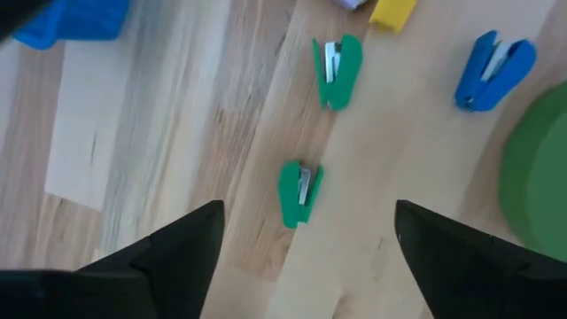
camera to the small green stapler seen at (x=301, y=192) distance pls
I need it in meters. 0.166 m
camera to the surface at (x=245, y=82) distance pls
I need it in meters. 0.171 m
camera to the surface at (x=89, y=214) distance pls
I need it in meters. 0.195 m
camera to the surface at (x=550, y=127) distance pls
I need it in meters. 0.139 m
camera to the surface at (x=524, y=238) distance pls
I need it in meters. 0.158 m
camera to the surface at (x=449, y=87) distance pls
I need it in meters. 0.161 m
